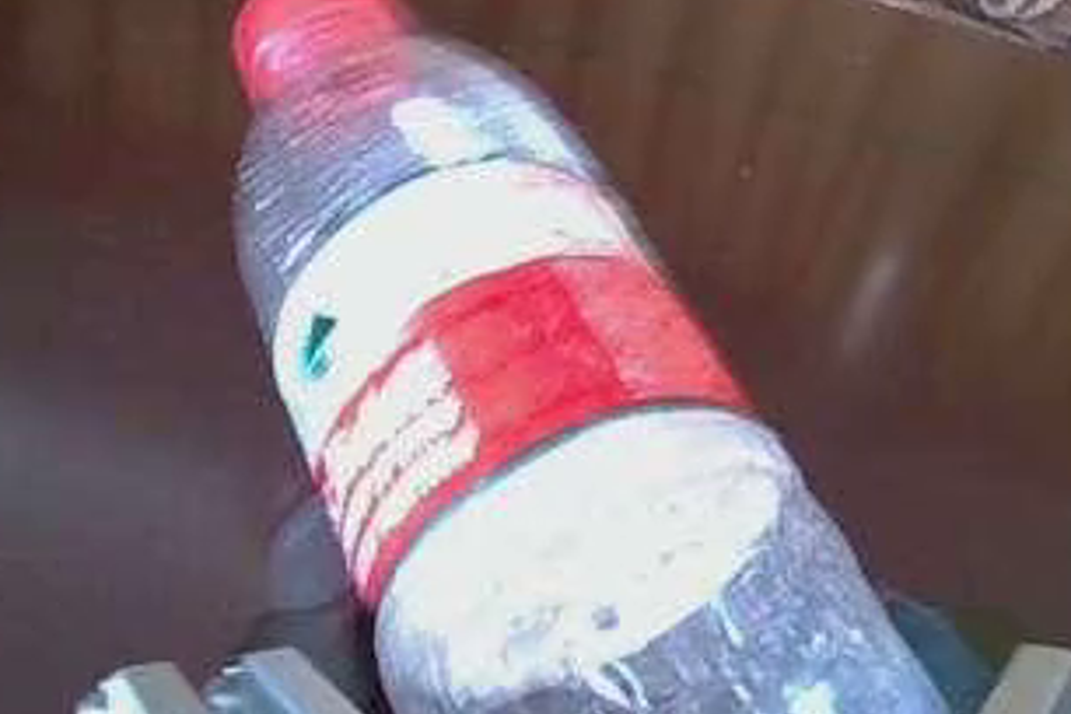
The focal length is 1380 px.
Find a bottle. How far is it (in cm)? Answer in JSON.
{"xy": [600, 558], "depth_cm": 16.6}
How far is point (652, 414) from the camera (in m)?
0.180
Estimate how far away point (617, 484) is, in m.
0.172
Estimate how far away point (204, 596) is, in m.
0.222
